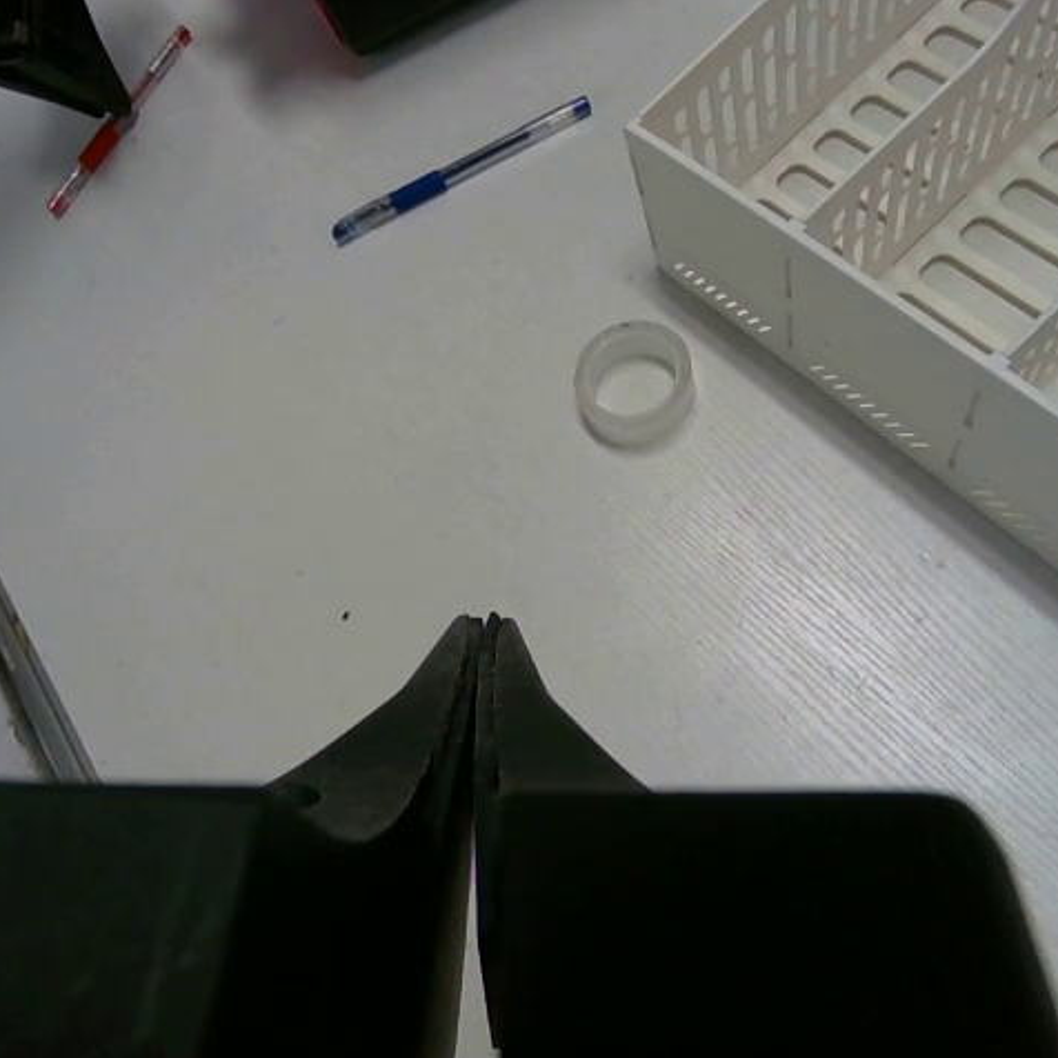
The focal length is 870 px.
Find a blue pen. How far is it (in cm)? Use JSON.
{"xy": [430, 185], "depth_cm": 45.7}
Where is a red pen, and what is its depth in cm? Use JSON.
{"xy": [158, 67], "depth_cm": 56.2}
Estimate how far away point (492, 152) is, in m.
0.46
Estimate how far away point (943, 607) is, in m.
0.33
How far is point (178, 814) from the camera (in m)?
0.03
